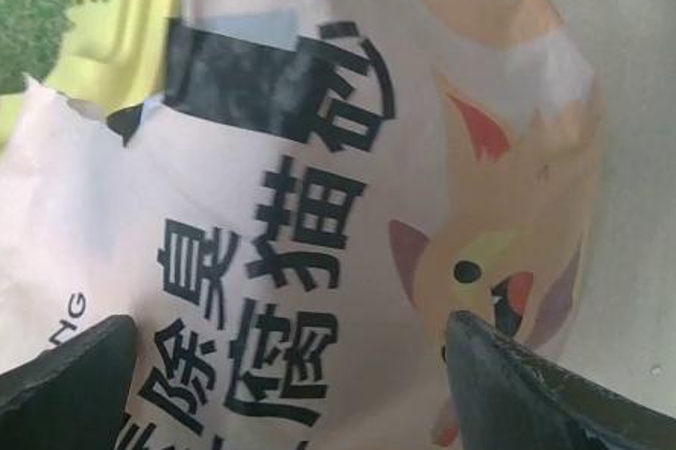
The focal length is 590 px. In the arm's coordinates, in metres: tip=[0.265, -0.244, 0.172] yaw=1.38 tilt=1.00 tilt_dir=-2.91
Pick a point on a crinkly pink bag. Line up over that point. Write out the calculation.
Crinkly pink bag: pixel (330, 207)
Spot straight below the gripper: (289, 326)
Gap right in the image ~ 0.020 m
Gap up in the image ~ 0.028 m
Image right, in the arm's axes = (cos(yaw), sin(yaw)) = (cos(1.38), sin(1.38)) = (0.190, 0.982)
Image up, in the arm's axes = (-sin(yaw), cos(yaw)) = (-0.982, 0.190)
Move = gap right * image right + gap up * image up = 0.020 * (0.190, 0.982) + 0.028 * (-0.982, 0.190) = (-0.024, 0.025) m
Goal = tip + move = (0.265, -0.244) + (-0.024, 0.025) = (0.241, -0.219) m
Distance to move = sqrt((-0.024)**2 + 0.025**2) = 0.035 m
Lined up to begin with (within 0.02 m)? 0.035 >= 0.02, so no
